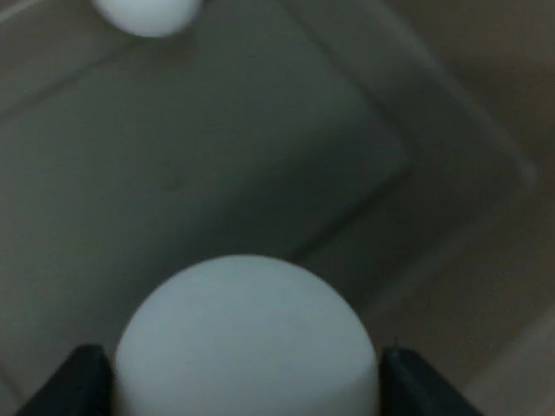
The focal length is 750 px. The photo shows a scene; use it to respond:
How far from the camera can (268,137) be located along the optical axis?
0.284m

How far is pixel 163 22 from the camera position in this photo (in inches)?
10.42

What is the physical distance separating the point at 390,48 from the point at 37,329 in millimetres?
176

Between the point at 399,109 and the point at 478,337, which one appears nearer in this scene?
the point at 478,337

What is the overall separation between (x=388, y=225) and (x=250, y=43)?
0.089 meters

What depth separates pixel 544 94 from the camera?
11.28 inches

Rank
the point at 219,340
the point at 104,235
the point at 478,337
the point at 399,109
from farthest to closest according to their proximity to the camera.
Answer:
the point at 399,109 → the point at 104,235 → the point at 478,337 → the point at 219,340

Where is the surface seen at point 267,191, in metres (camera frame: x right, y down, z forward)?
(-0.004, -0.006, 0.276)

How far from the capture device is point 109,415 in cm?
10.9

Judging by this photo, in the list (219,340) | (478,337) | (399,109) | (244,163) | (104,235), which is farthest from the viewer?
(399,109)

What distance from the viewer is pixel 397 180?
289 mm

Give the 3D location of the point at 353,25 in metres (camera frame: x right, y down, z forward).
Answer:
(0.031, -0.074, 0.310)

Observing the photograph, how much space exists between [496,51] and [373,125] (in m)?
0.053

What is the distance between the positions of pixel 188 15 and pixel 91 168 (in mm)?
64

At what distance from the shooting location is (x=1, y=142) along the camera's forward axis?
261 mm

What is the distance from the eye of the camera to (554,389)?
17.7 cm

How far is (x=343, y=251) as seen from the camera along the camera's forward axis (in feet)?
0.898

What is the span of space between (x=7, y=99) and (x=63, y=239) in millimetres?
57

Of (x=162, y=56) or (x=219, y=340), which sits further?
(x=162, y=56)

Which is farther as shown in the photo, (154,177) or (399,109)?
(399,109)

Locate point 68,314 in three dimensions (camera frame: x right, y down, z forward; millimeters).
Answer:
(-69, 35, 245)

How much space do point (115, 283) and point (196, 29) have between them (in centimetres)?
10.7

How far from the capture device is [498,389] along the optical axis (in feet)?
0.579
